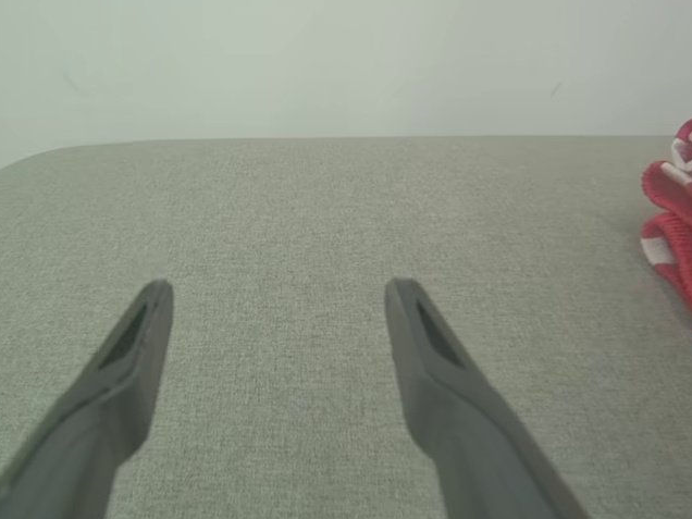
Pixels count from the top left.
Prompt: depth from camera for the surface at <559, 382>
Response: 249 millimetres

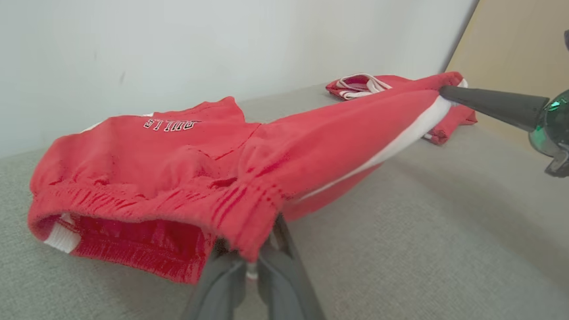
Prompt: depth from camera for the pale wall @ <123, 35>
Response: 451 millimetres

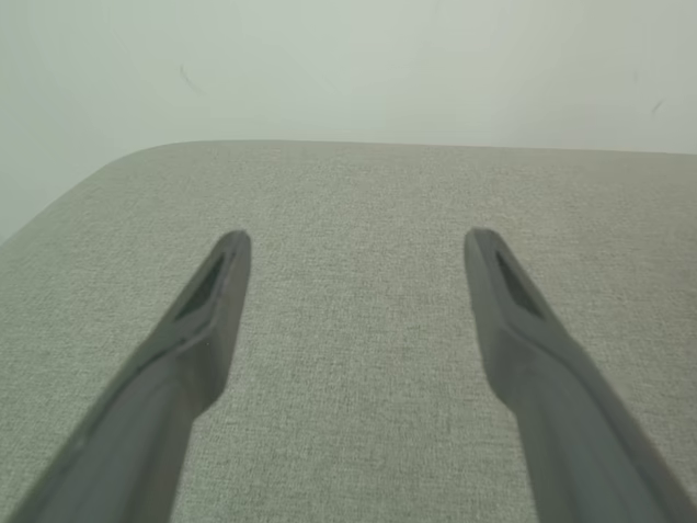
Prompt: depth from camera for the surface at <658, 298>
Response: 295 millimetres

